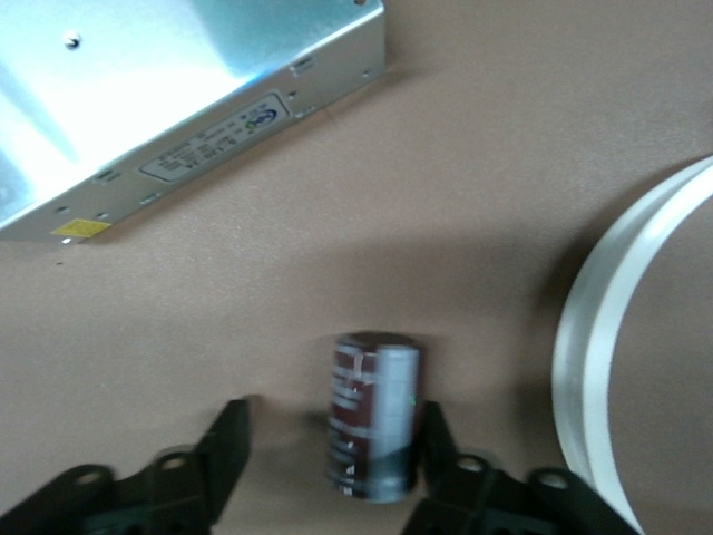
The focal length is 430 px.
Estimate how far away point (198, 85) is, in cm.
11.7
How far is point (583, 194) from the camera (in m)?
0.15
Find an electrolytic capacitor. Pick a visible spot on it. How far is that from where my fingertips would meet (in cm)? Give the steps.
Where the fingertips would meet: at (332, 435), depth ≈ 16.4 cm
Electrolytic capacitor: at (372, 419), depth ≈ 13.2 cm
Ahead = object depth - fingertip depth = 13.2 - 16.4 = -3.2 cm
Right of the fingertips ≈ 1.4 cm
Down from the fingertips ≈ -1.7 cm
Distance = √(ahead² + right² + down²) = √((-3.2)² + 1.4² + (-1.7)²) = 3.9 cm
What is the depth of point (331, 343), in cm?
15.5
